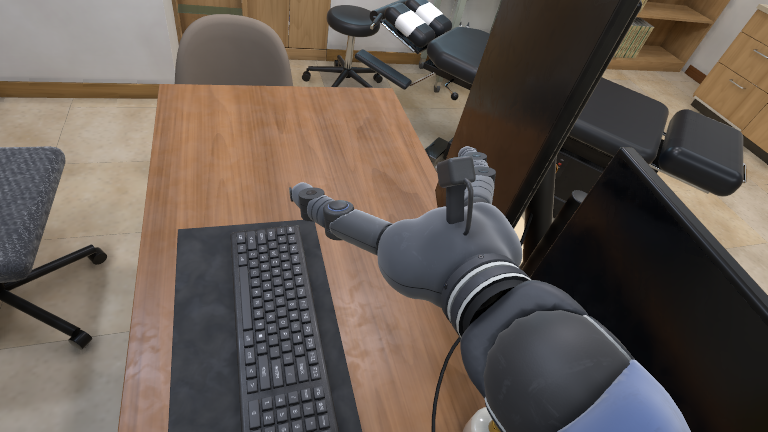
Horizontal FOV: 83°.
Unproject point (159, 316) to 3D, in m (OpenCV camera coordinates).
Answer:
(-0.377, 0.169, 0.732)

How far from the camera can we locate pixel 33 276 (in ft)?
4.68

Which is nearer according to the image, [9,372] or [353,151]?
[353,151]

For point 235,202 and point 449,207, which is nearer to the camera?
point 449,207

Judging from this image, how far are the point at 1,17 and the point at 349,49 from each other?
1633mm

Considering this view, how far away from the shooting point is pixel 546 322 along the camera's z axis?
222 mm

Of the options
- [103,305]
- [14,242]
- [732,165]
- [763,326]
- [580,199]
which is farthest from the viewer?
[732,165]

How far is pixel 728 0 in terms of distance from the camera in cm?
360.8

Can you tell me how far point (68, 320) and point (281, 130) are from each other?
3.305ft

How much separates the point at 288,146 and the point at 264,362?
0.59m

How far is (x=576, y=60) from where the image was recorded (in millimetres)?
447

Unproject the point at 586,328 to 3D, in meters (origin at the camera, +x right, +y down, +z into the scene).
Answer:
(0.100, 0.056, 0.216)

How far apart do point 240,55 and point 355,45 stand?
1.50 metres

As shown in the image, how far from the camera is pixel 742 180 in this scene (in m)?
1.69

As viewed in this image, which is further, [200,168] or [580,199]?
[200,168]

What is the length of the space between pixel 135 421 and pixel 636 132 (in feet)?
6.54

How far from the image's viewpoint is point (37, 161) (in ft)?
4.11

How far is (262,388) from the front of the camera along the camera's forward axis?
0.66 metres

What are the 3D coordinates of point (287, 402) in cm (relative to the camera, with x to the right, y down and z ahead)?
(-14.5, 28.0, 65.4)

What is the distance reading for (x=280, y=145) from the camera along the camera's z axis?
110.3cm

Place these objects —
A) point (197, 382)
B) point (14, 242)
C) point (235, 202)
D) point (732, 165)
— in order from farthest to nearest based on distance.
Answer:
point (732, 165)
point (14, 242)
point (235, 202)
point (197, 382)

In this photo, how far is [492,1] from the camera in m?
3.02

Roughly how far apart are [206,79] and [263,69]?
21.6 centimetres
